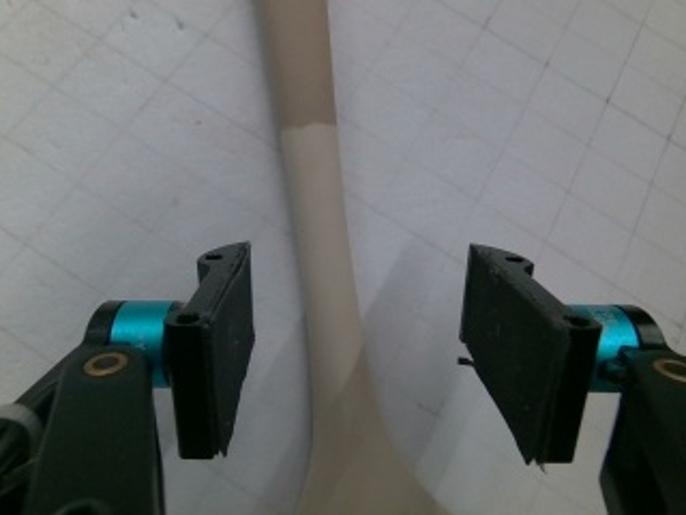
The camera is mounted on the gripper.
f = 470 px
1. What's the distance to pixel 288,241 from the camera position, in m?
0.128 metres
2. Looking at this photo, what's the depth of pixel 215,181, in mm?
129 millimetres
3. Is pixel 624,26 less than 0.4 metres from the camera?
yes
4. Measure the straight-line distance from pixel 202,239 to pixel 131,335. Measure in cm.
5.3 centimetres
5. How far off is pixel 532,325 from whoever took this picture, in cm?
7.5 centimetres
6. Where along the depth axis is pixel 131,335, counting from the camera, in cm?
7.4 centimetres
